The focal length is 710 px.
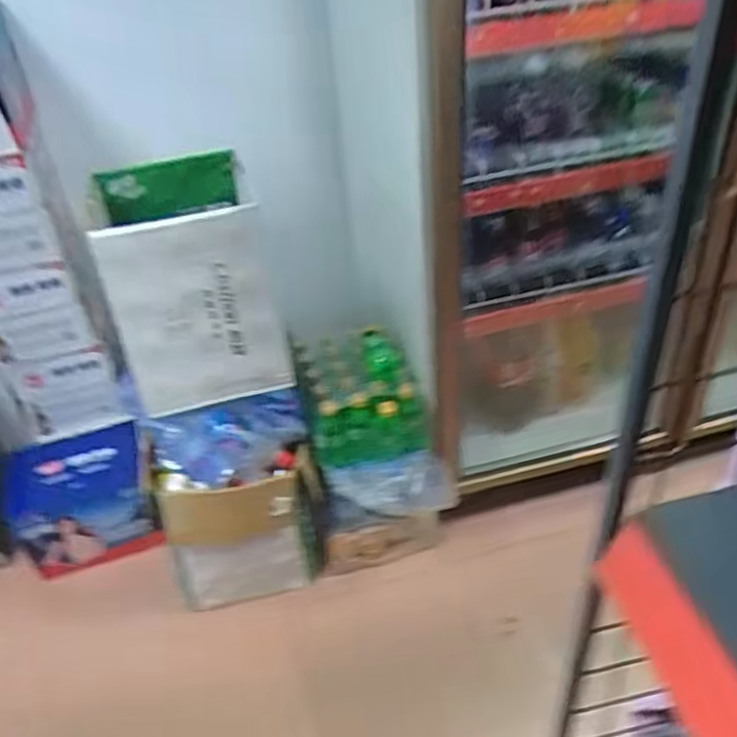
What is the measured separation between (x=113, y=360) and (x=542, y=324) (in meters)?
1.046

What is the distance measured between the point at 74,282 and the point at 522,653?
4.282ft

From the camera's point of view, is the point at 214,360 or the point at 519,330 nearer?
the point at 214,360

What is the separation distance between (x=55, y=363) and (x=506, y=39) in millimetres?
1245

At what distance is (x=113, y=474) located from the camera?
1.699m

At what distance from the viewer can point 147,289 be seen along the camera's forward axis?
1248 mm

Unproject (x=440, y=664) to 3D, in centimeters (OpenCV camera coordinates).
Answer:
(14.7, 60.3, 143.0)

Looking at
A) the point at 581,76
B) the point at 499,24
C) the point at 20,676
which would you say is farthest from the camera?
the point at 20,676

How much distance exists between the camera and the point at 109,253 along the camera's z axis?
1213 millimetres

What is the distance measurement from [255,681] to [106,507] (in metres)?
0.531

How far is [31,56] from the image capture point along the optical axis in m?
1.698

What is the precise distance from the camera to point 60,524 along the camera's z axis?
1.647 meters

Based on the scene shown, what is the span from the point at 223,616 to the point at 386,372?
0.668m

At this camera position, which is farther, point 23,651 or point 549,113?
point 23,651

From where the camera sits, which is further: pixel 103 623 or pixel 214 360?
pixel 103 623

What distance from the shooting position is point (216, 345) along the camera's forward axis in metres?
1.303

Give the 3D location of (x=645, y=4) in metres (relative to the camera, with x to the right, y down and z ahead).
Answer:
(0.465, -0.610, 1.235)

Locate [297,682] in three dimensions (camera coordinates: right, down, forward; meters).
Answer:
(-0.150, 0.660, 1.471)

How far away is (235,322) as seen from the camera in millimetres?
1287

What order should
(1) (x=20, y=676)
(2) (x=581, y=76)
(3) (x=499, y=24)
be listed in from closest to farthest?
(3) (x=499, y=24) < (2) (x=581, y=76) < (1) (x=20, y=676)

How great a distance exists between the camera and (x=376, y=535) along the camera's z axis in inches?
64.54

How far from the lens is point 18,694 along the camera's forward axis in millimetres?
1501

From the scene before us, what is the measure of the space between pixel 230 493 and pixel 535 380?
0.727 m
